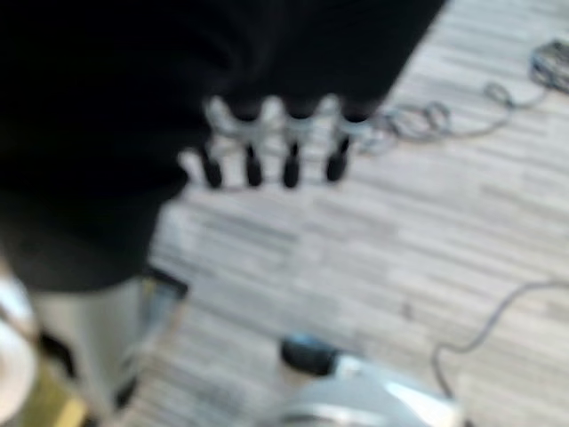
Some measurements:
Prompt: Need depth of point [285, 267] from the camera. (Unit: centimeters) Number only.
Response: 65.5

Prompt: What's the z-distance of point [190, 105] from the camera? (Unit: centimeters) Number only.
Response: 6.3

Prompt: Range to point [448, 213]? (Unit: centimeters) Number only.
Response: 69.6

